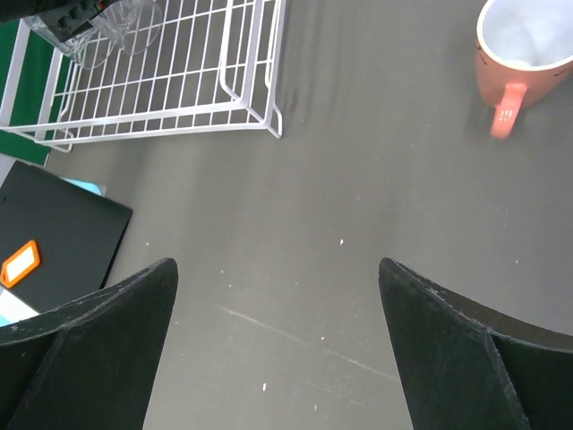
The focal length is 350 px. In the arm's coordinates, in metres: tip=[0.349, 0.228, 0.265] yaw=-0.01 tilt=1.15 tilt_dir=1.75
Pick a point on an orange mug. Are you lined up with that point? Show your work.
Orange mug: pixel (524, 47)
Where the gripper would land if lowered vertically: (367, 290)
Gap right in the picture ≈ 0.161 m
Gap up in the picture ≈ 0.215 m
Picture right, in the arm's axes = (cos(yaw), sin(yaw)) = (cos(-0.01), sin(-0.01)) = (1.000, -0.010)
Picture up, in the arm's axes = (-sin(yaw), cos(yaw)) = (0.010, 1.000)
Move = gap right · picture right + gap up · picture up = 0.161 · (1.000, -0.010) + 0.215 · (0.010, 1.000) = (0.163, 0.213) m
Goal = tip + move = (0.349, 0.228) + (0.163, 0.213) = (0.512, 0.441) m
Distance to move = √(0.163² + 0.213²) = 0.268 m
Lined up (within 0.02 m)? 0.268 ≥ 0.02, so no
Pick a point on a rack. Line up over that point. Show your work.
Rack: pixel (206, 78)
Where the gripper would land if lowered vertically: (367, 290)
Gap right in the picture ≈ -0.206 m
Gap up in the picture ≈ 0.293 m
Picture right, in the arm's axes = (cos(yaw), sin(yaw)) = (cos(-0.01), sin(-0.01)) = (1.000, -0.010)
Picture up, in the arm's axes = (-sin(yaw), cos(yaw)) = (0.010, 1.000)
Move = gap right · picture right + gap up · picture up = -0.206 · (1.000, -0.010) + 0.293 · (0.010, 1.000) = (-0.203, 0.295) m
Goal = tip + move = (0.349, 0.228) + (-0.203, 0.295) = (0.146, 0.523) m
Distance to move = √((-0.203)² + 0.295²) = 0.358 m
Lined up already (within 0.02 m)? 0.358 ≥ 0.02, so no
